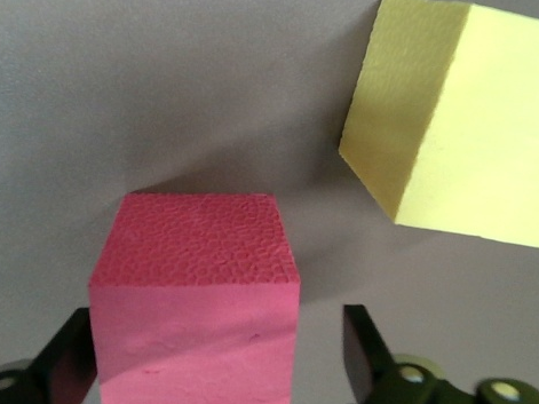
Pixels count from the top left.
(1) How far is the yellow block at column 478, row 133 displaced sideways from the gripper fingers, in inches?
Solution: 3 to the right
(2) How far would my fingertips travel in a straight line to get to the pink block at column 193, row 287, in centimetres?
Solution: 4
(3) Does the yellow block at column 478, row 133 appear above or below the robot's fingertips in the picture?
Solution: above
